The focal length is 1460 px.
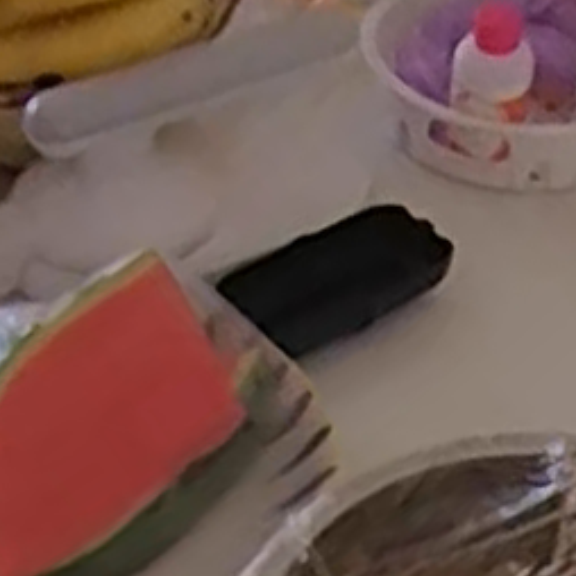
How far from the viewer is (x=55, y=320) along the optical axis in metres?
0.558

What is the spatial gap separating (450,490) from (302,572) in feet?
0.204

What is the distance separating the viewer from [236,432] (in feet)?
1.814

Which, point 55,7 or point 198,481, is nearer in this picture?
point 198,481

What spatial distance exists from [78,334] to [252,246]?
0.145 meters

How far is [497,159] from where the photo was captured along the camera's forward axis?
70.4 cm

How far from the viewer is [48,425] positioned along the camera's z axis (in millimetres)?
533

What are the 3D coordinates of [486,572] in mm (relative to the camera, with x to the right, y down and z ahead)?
(66, 95, 484)

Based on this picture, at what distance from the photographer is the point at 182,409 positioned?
1.790ft

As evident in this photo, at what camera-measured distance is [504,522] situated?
488 millimetres

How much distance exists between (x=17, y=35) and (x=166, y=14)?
0.070 m

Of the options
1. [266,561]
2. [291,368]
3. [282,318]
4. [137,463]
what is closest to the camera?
[266,561]

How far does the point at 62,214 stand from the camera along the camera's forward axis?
0.654 meters

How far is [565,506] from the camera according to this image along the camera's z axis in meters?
0.478

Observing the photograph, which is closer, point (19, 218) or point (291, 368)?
point (291, 368)

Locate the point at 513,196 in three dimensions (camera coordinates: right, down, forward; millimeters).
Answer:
(109, -44, 714)

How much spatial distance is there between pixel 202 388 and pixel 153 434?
0.097 feet

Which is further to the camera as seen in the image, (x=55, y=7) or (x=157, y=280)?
(x=55, y=7)

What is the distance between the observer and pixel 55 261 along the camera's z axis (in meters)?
0.666

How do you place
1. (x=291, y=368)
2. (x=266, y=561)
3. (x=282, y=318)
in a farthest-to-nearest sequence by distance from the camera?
(x=282, y=318), (x=291, y=368), (x=266, y=561)

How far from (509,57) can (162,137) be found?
0.164 meters

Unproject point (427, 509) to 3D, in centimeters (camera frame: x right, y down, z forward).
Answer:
(4.8, 7.7, 50.7)

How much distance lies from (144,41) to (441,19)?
0.185 metres
